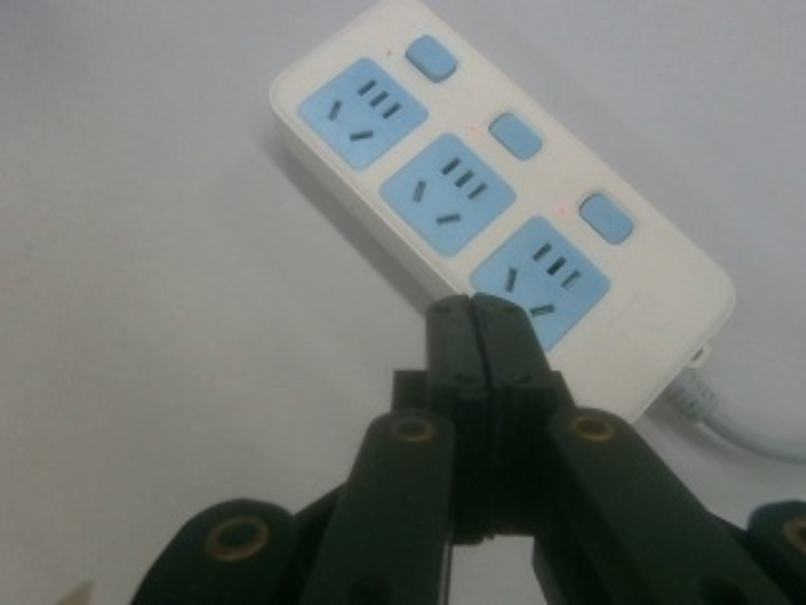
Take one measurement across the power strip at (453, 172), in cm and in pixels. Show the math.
Real size ≈ 16.6 cm
Edges: (315, 48), (678, 372)
Apparent size = √((678 - 315)² + (372 - 48)²) = 487 px
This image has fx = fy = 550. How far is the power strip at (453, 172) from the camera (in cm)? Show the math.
Depth = focal length · real size / apparent size = 550 · 16.6 / 487 = 18.7 cm
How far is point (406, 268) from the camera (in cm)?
20.5
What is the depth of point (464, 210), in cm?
18.2
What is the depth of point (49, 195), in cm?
20.8
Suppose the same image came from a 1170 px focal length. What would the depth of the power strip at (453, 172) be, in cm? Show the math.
Depth = focal length · real size / apparent size = 1170 · 16.6 / 487 = 39.9 cm
